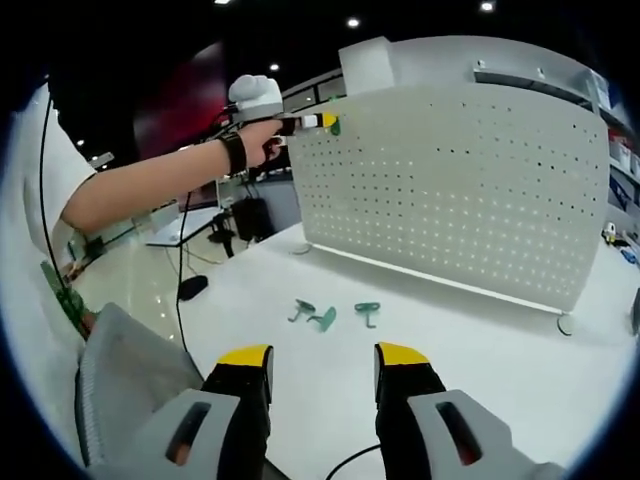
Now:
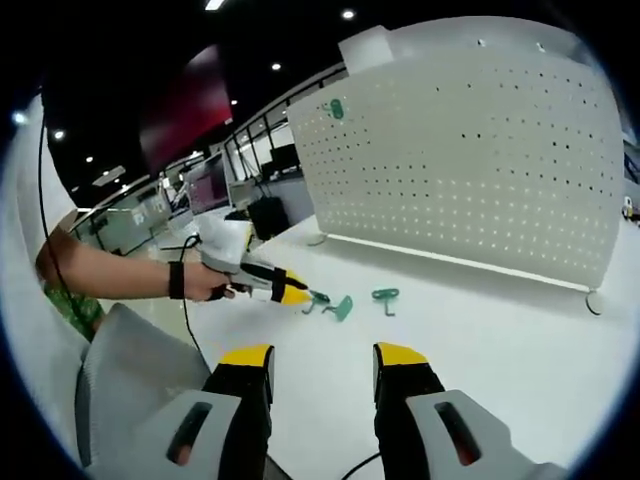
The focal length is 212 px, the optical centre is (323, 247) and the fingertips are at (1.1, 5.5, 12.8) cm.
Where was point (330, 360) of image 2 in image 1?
[316, 367]
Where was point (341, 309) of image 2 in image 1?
[325, 319]
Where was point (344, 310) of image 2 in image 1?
[328, 320]
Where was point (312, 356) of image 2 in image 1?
[299, 362]
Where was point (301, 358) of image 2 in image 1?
[289, 364]
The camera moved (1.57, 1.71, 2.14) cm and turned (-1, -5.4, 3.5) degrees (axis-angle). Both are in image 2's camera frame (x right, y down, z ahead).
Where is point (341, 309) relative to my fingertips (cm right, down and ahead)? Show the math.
Match in image 1: (325, 319)
Lens distortion: small
With the camera's turn undone = (325, 319) rotated by (1, 5.4, -3.5) degrees = (349, 314)
Parallax in x = 349 − 341 = 8 px, too small to triangulate
Estimated depth ≈ 31.0 cm
Right of the camera ≈ 2.7 cm
Down from the camera ≈ 9.4 cm
Offset = (right, down, depth) − fingertips = (2.7, 9.4, 31.0) − (1.1, 5.5, 12.8) = (1.6, 3.9, 18.2) cm
Between the fingers? no
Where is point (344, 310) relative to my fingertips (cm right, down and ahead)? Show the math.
Match in image 1: (328, 320)
Lens distortion: small
With the camera's turn undone = (328, 320) rotated by (1, 5.4, -3.5) degrees = (352, 315)
Parallax in x = 352 − 344 = 8 px, too small to triangulate
Estimated depth ≈ 31.3 cm
Right of the camera ≈ 3.2 cm
Down from the camera ≈ 9.7 cm
Offset = (right, down, depth) − fingertips = (3.2, 9.7, 31.3) − (1.1, 5.5, 12.8) = (2.1, 4.2, 18.5) cm
Between the fingers? no
